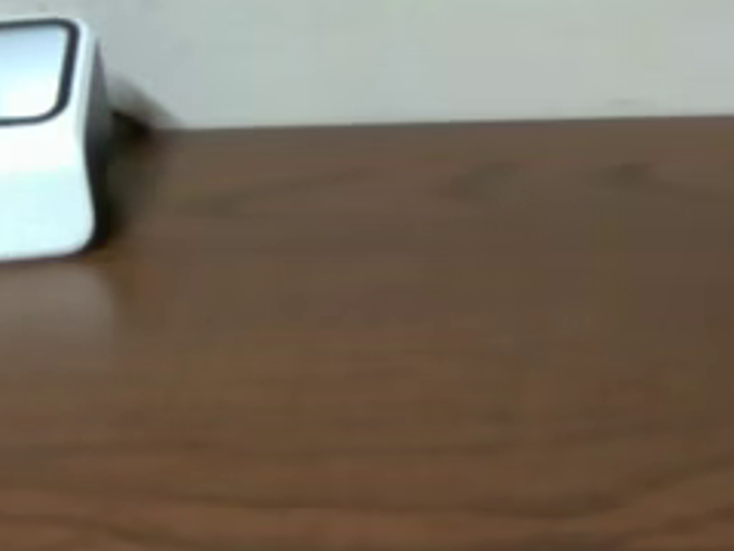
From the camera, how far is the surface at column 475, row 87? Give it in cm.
Its depth is about 57.4cm.
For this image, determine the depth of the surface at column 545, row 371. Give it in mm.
That's 380mm.
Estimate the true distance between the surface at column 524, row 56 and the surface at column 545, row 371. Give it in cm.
Somewhere around 24.4cm.
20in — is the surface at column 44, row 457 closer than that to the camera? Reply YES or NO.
YES
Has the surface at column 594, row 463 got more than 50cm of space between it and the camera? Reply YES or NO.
NO
